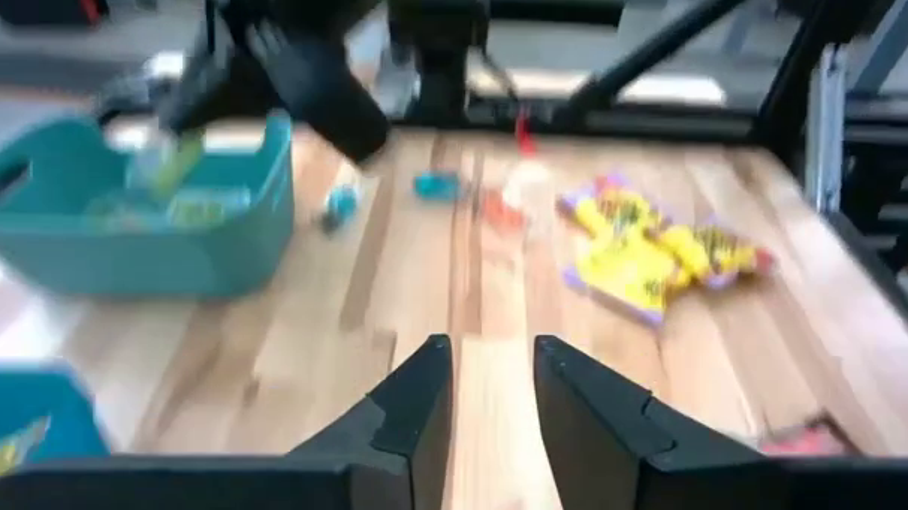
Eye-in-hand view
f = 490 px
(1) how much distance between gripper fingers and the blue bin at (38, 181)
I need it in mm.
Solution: 422 millimeters
